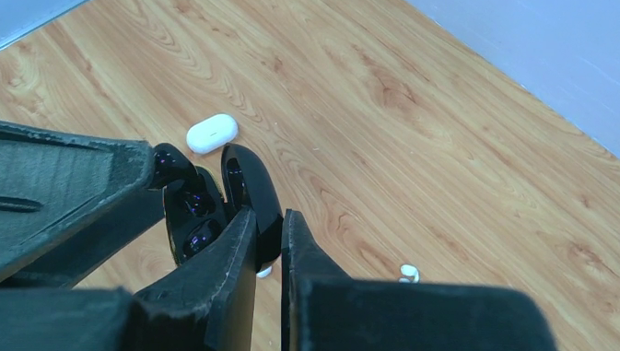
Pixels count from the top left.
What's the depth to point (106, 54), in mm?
About 551 mm
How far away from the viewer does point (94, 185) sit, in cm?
About 11.5 cm
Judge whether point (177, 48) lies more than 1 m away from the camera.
Nope
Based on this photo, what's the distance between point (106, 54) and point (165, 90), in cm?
About 11.2 cm
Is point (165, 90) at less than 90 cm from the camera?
Yep
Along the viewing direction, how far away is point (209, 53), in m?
About 0.566 m
